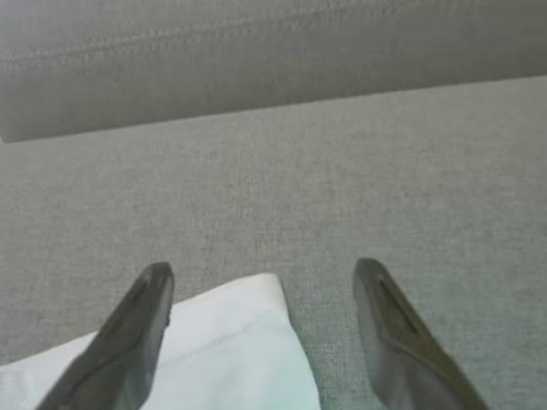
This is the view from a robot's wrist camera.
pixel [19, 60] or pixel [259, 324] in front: pixel [259, 324]
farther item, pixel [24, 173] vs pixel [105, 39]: pixel [105, 39]
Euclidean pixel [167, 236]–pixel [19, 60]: 0.245 m
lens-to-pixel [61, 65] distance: 0.335 m
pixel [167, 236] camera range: 0.187 m
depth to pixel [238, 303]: 0.160 m
